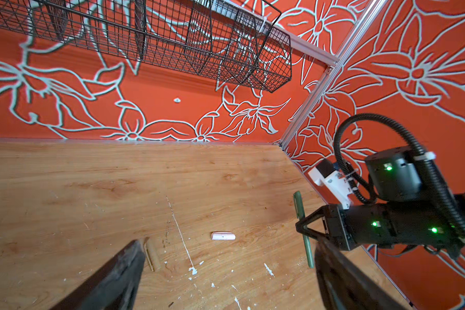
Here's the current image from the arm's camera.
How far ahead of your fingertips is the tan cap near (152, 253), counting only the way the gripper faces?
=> Roughly 6.2in
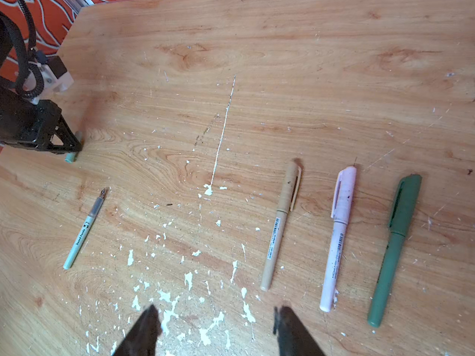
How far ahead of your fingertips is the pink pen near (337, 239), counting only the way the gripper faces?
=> Roughly 5.3in
